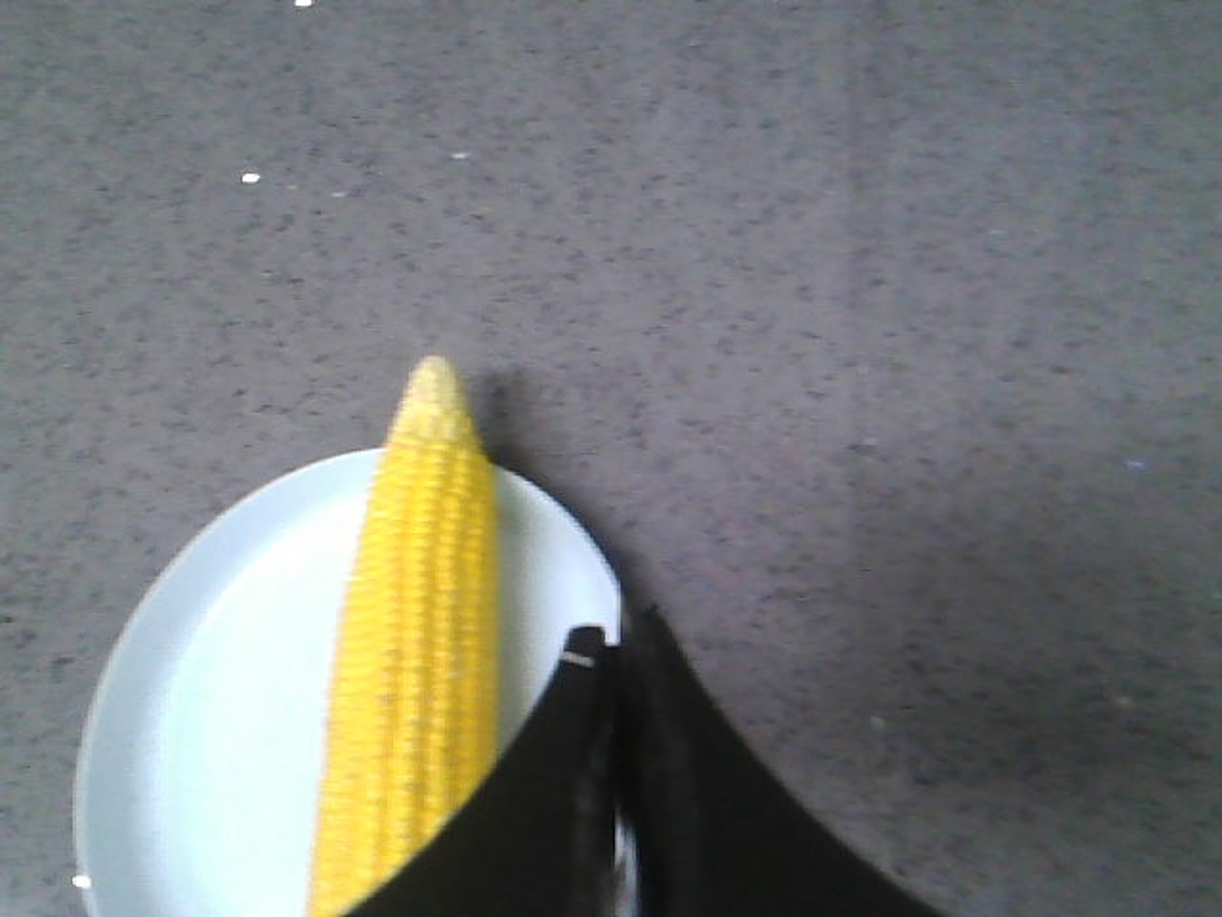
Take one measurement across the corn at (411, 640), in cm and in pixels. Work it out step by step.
Real size ≈ 4.5 cm
Edges: (340, 633), (496, 649)
Size in pixels = √((496 − 340)² + (649 − 633)²) = 157 px
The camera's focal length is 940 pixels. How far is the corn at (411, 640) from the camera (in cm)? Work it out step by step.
Distance from the camera = focal length × real size ÷ size in pixels = 940 × 4.5 ÷ 157 = 26.9 cm
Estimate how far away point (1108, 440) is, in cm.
28.6
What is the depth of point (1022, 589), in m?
0.276
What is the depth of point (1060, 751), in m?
0.259
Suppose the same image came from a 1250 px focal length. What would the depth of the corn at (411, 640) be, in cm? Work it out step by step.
Distance from the camera = focal length × real size ÷ size in pixels = 1250 × 4.5 ÷ 157 = 35.8 cm
